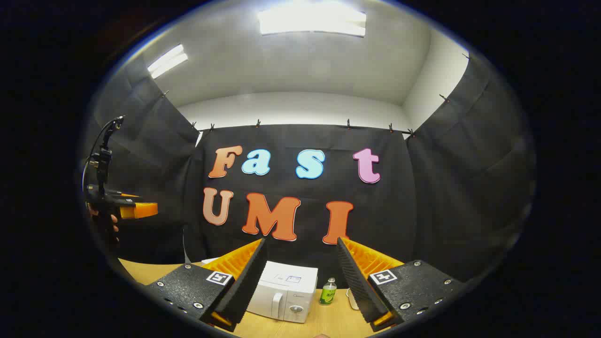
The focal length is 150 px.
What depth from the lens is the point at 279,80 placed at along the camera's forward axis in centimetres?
201.4

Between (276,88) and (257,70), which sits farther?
(276,88)

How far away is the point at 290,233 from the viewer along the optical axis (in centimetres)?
78.2

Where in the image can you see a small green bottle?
(328,292)

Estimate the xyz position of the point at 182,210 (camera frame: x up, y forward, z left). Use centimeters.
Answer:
(-34.4, 88.5, 96.4)

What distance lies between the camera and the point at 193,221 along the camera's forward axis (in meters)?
0.892

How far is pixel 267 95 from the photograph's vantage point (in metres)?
2.301

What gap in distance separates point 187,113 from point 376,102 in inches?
151.88

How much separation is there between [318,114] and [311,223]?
1.777 m

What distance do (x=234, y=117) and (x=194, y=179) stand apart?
5.096 ft

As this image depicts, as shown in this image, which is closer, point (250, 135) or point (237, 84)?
point (250, 135)

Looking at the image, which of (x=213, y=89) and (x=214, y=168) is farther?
(x=213, y=89)

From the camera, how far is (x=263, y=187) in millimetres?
919

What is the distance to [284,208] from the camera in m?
0.846

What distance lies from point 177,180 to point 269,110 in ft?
5.820

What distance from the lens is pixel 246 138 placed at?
117.0 cm

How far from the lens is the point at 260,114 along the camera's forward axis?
6.847 ft

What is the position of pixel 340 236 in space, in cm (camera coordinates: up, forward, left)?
(-40.3, 74.4, -21.5)
